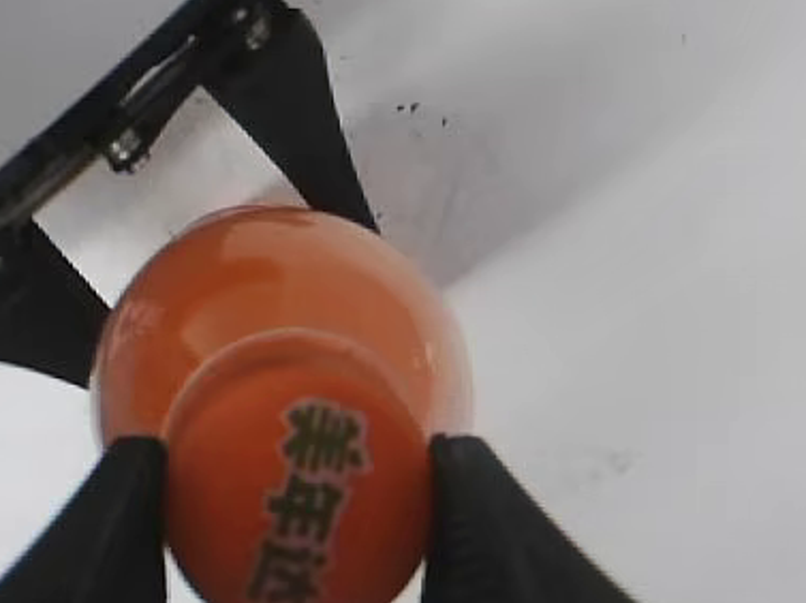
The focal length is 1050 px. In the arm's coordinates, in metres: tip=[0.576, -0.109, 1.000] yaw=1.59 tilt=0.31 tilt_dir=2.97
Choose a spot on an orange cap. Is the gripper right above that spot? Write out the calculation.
Orange cap: at (293, 501)
Going straight down, the gripper lands at: (300, 524)
Error right in the image ~ -0.002 m
Error up in the image ~ 0.007 m
Image right, in the arm's axes = (cos(yaw), sin(yaw)) = (cos(1.59), sin(1.59)) = (-0.019, 1.000)
Image up, in the arm's axes = (-sin(yaw), cos(yaw)) = (-1.000, -0.019)
Move = error right * image right + error up * image up = -0.002 * (-0.019, 1.000) + 0.007 * (-1.000, -0.019) = (-0.007, -0.002) m
New position = tip + move = (0.576, -0.109) + (-0.007, -0.002) = (0.569, -0.111) m
Length of the move = sqrt((-0.007)**2 + (-0.002)**2) = 0.007 m
Lined up (within 0.02 m)? 0.007 < 0.02, so yes
